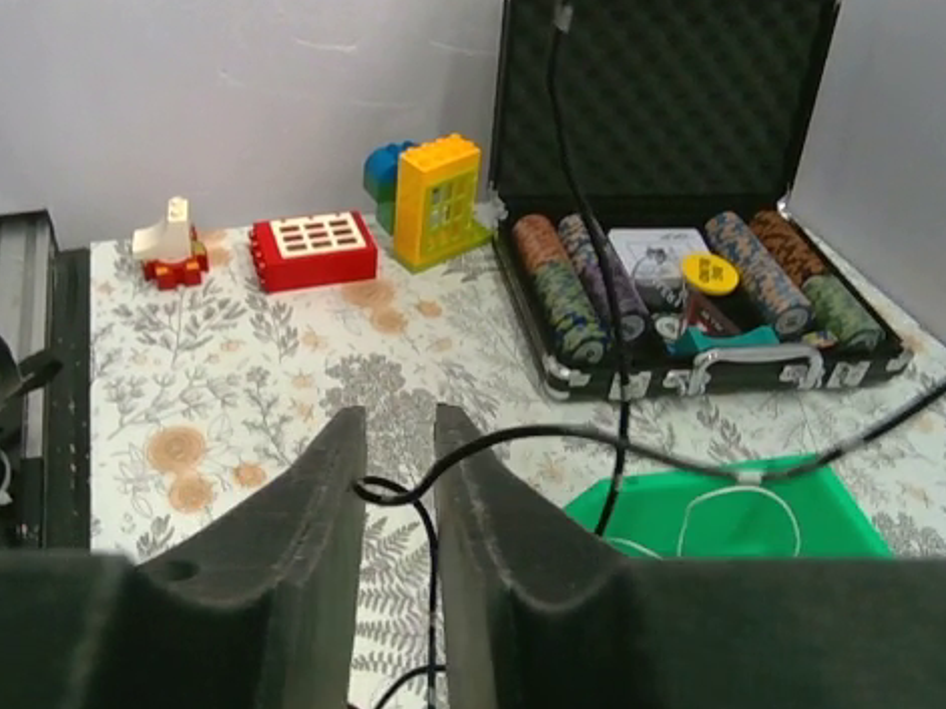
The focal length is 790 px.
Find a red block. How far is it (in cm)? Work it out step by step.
Pixel: (314, 250)
Edges: (254, 258), (373, 243)
Size in pixels = √((373 - 254)² + (258 - 243)²) = 120 px
Physical size ≈ 10.1 cm
Distance = focal length · physical size / size in pixels = 790 · 10.1 / 120 = 66.5 cm
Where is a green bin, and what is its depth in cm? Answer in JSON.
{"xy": [742, 525], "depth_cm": 46.8}
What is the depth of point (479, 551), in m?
0.08
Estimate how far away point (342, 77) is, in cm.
73.7
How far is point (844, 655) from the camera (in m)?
0.03
